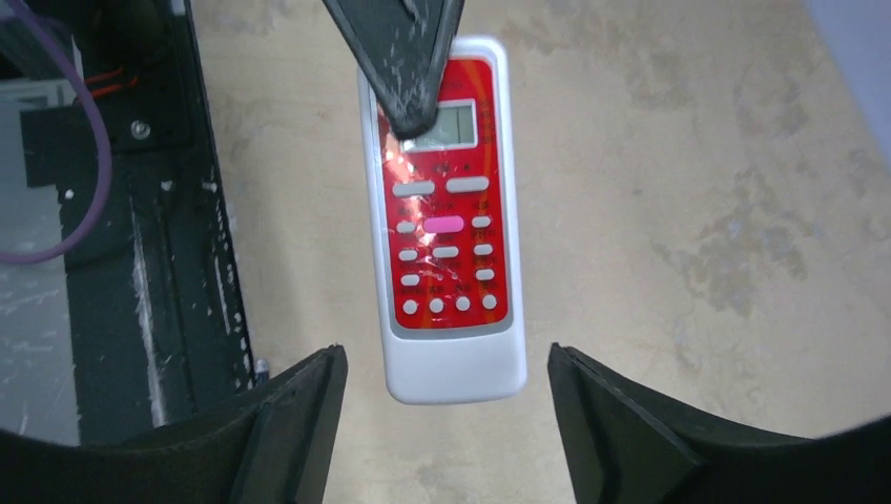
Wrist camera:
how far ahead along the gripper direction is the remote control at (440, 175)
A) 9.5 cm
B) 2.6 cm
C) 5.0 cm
C
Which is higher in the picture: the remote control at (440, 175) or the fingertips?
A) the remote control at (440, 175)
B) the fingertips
A
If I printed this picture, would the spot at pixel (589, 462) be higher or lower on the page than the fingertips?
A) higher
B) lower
B
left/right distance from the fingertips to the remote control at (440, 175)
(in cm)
left 0.3 cm
